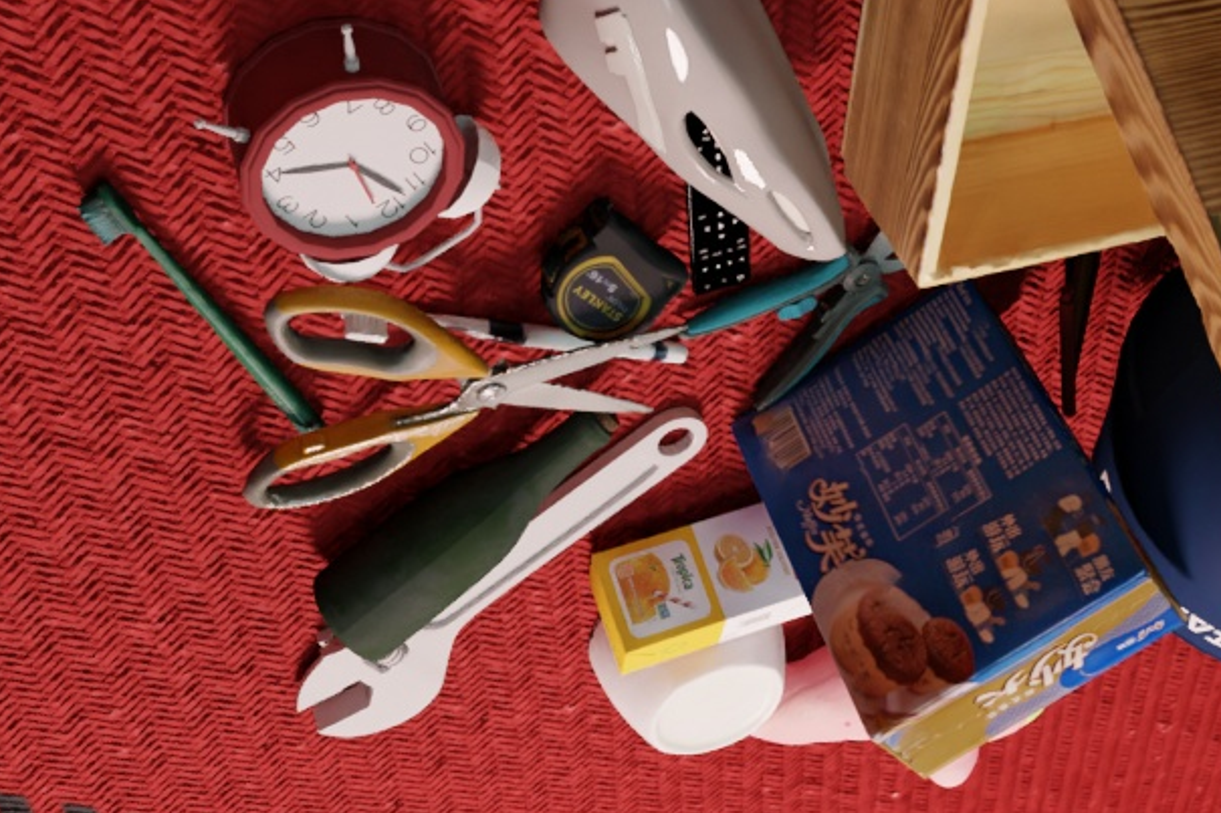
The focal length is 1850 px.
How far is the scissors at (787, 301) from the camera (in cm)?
95.5
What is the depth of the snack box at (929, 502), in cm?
94.3
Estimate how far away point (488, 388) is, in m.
0.838
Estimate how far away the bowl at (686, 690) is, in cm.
107.7
